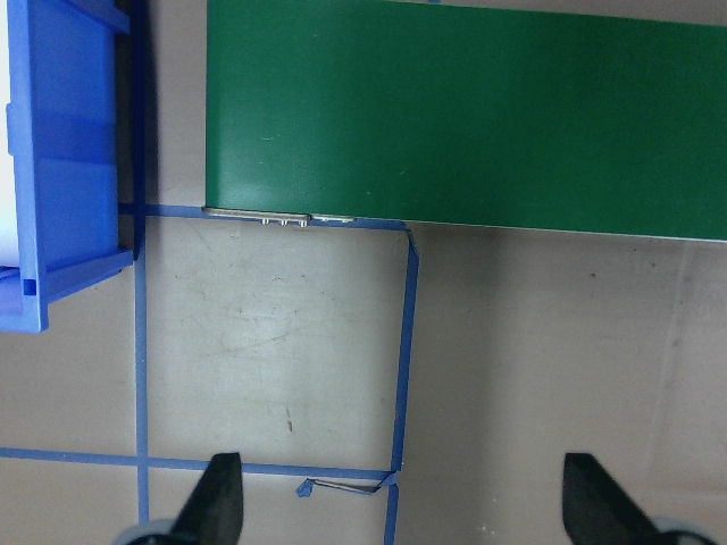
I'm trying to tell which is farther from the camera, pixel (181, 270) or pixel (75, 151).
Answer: Pixel (181, 270).
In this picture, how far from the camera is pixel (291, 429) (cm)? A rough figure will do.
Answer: ~49cm.
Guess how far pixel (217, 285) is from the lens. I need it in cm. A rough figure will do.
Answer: ~47cm.
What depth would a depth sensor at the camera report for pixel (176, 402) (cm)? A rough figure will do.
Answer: ~49cm.
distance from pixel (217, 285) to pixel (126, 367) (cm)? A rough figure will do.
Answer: ~12cm.
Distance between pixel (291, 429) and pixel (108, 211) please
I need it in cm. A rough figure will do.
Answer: ~25cm.
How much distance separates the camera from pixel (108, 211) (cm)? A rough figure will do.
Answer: ~43cm.
